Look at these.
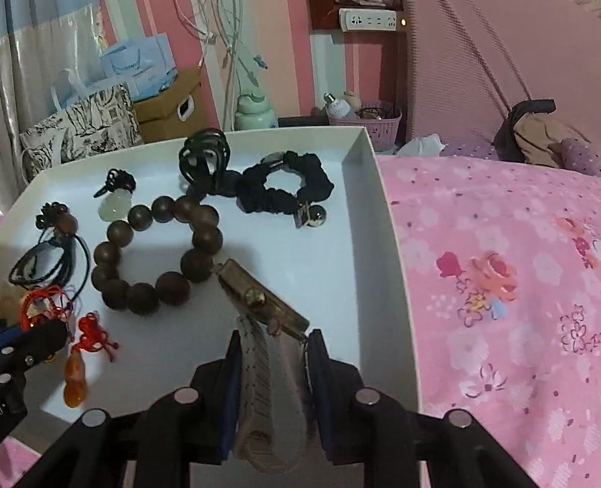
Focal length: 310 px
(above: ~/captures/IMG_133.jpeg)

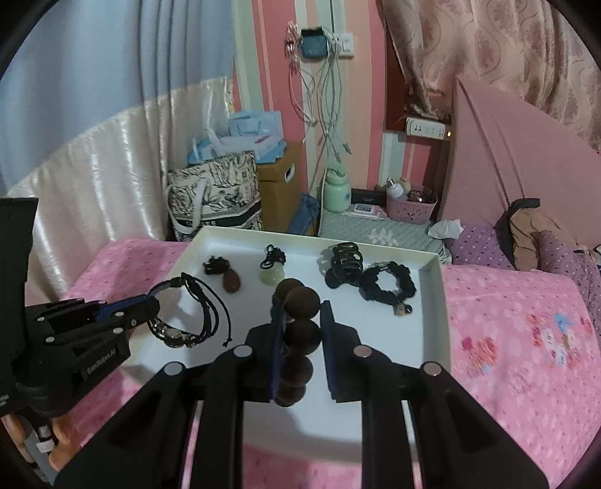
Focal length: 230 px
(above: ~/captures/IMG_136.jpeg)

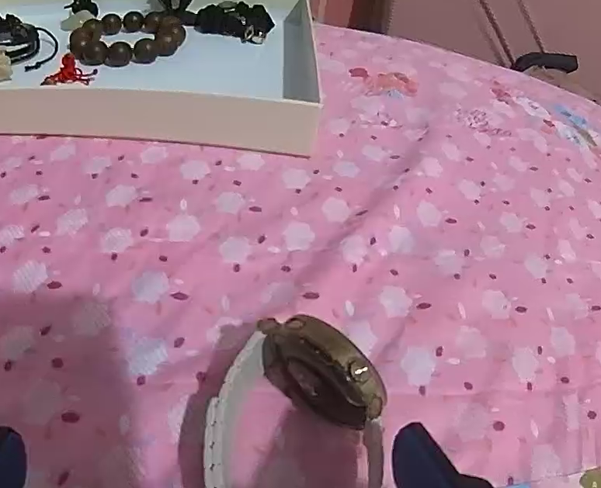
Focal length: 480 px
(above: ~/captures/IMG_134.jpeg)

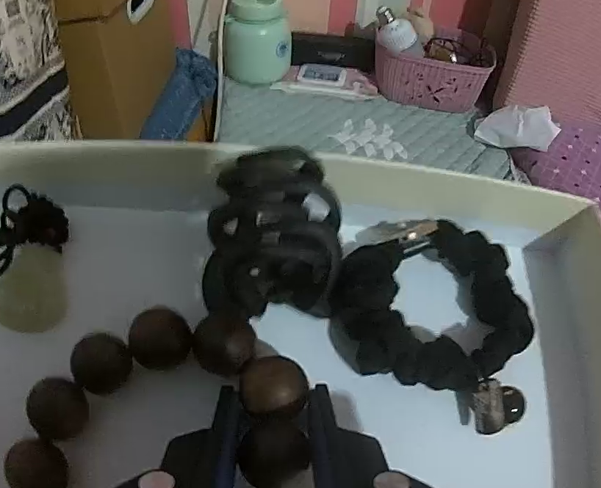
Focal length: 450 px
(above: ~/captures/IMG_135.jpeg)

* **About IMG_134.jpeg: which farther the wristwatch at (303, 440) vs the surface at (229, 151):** the surface at (229, 151)
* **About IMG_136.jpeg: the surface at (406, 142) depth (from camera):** 73.3 centimetres
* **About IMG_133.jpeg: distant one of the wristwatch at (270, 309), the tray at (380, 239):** the tray
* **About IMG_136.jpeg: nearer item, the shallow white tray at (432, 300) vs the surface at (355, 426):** the surface at (355, 426)
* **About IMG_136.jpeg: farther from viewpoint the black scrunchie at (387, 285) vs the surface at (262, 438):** the black scrunchie at (387, 285)
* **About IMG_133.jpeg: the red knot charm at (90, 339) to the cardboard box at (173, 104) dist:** 61.3 centimetres
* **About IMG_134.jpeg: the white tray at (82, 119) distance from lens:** 24.3 centimetres
